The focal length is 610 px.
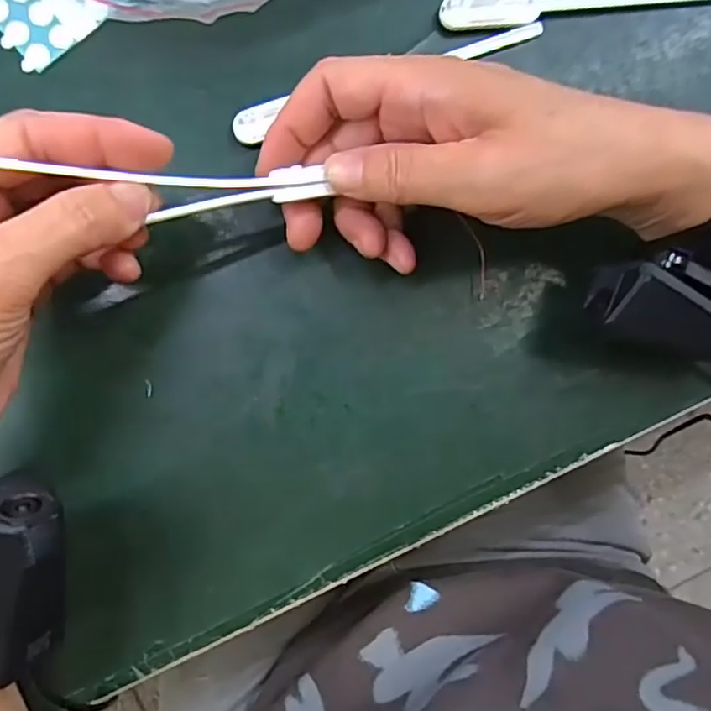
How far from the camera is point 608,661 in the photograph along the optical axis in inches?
10.36

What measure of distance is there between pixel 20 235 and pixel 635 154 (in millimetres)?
201

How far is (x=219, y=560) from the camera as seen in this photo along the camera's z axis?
268 mm

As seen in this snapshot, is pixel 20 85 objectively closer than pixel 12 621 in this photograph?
No

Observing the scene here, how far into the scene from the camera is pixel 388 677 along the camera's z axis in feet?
1.147

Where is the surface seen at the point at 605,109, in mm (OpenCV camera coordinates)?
(83, -82, 211)

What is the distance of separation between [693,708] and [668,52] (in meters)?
0.279

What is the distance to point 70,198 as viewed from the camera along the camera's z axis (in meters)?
0.191

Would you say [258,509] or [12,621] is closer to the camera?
[12,621]

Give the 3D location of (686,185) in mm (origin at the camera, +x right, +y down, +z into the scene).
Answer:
(115, -59, 222)

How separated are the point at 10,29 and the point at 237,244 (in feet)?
0.440

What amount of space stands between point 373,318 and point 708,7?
217 mm

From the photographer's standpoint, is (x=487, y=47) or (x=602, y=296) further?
(x=487, y=47)

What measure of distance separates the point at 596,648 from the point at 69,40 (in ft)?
1.152

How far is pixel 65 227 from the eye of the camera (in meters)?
0.187

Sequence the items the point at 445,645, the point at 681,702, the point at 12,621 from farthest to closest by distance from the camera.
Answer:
the point at 445,645 → the point at 681,702 → the point at 12,621

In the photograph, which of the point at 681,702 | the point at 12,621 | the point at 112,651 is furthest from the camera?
the point at 112,651

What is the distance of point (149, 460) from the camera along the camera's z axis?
10.43 inches

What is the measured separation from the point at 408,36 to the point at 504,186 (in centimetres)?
11.8

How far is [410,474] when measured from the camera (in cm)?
27.7

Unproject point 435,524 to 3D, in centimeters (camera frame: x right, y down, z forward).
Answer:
(3.6, 7.6, 27.9)

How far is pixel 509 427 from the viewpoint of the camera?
283 millimetres

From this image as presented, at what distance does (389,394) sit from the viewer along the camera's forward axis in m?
0.275
